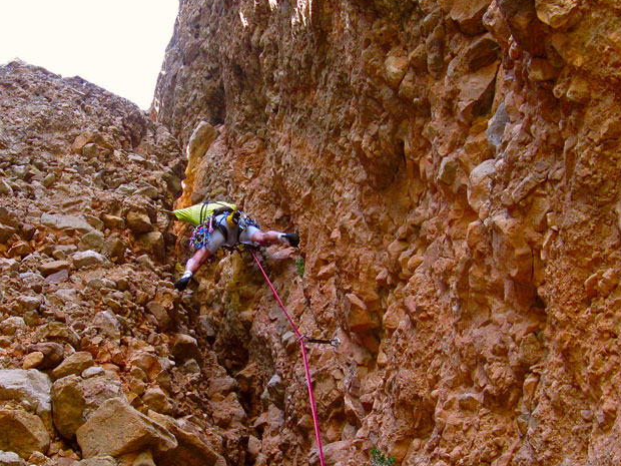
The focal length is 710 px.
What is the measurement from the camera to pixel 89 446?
5.21 meters

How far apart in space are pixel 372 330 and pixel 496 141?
2238mm

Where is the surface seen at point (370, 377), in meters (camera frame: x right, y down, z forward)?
(0.49, 1.19, 5.88)

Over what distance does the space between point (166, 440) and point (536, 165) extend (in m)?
3.46

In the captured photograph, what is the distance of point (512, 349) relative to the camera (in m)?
3.96

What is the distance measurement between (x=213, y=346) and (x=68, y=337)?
2498mm

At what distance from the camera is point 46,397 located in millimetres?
5460

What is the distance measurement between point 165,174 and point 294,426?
4592 millimetres

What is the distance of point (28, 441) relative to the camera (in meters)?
5.07

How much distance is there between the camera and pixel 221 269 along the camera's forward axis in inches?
347

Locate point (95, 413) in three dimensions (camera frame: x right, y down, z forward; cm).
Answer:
(-167, 140, 534)

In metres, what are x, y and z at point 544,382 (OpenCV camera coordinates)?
(1.16, 0.75, 3.65)

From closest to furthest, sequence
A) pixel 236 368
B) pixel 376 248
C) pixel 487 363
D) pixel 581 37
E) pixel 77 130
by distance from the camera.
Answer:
pixel 581 37, pixel 487 363, pixel 376 248, pixel 236 368, pixel 77 130

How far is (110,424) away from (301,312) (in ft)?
8.35

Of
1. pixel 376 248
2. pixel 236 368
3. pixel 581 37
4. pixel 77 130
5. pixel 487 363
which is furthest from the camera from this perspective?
pixel 77 130

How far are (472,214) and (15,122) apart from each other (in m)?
7.11

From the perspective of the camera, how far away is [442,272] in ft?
15.9

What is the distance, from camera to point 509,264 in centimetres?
401

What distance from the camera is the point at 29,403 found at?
5.30 m

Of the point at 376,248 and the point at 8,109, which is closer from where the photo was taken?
the point at 376,248

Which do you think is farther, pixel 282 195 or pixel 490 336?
pixel 282 195

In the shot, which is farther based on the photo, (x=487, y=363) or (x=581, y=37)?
(x=487, y=363)

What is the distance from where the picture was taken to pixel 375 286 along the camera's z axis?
593 cm
